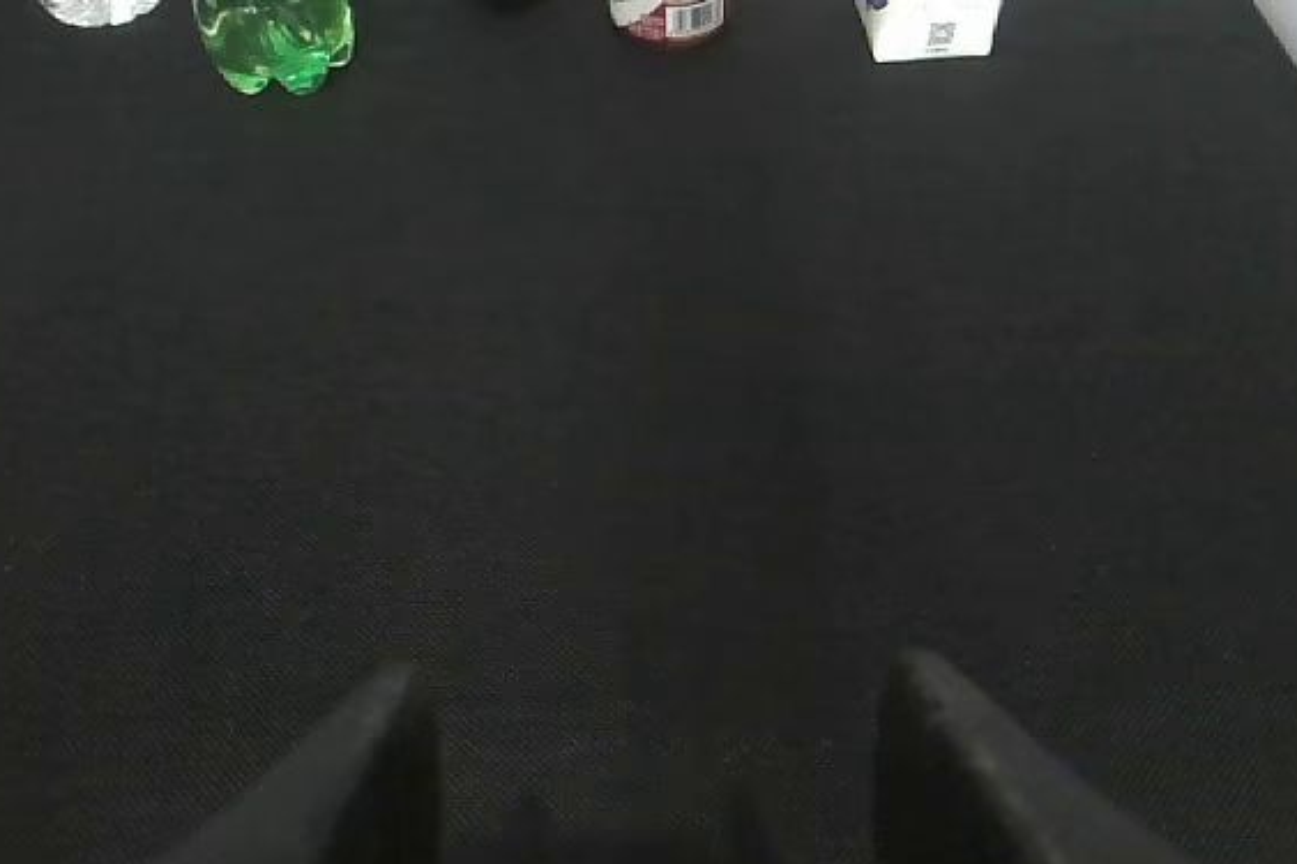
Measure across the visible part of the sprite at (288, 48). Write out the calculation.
Actual size ≈ 5.4 cm
Opposite edges: (206, 48), (355, 48)
Apparent size = 355 - 206 = 149 px
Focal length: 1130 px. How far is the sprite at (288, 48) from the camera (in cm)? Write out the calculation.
Depth = focal length × actual size / apparent size = 1130 × 5.4 / 149 = 41.0 cm
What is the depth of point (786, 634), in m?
0.29
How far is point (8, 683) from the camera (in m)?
0.29
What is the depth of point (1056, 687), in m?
0.28
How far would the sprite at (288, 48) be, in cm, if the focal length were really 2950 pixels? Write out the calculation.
Depth = focal length × actual size / apparent size = 2950 × 5.4 / 149 = 106.9 cm
